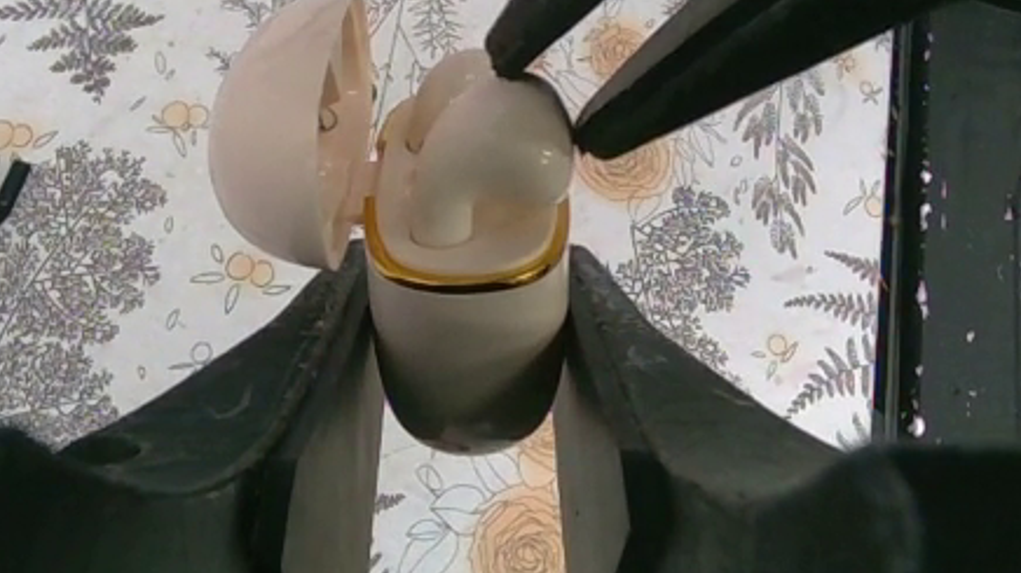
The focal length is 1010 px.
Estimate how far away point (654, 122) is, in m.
0.10
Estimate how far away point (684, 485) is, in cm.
6.2
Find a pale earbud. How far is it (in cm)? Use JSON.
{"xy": [495, 153], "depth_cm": 10.3}
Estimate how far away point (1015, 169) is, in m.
0.41
